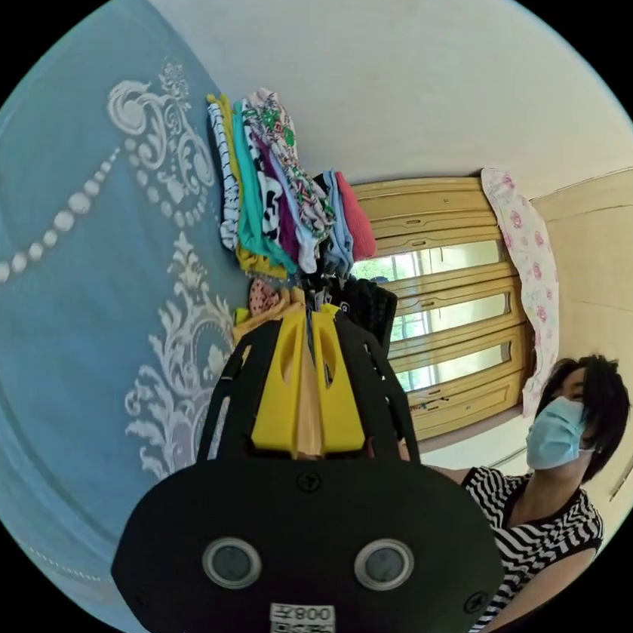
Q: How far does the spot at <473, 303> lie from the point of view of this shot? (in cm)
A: 127.4
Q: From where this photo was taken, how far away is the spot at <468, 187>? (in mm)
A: 1116
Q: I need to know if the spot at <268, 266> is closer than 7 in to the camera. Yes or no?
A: no
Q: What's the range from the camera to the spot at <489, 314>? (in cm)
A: 127.8
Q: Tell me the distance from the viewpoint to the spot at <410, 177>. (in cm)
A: 117.1
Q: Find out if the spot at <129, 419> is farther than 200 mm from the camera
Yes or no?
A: no
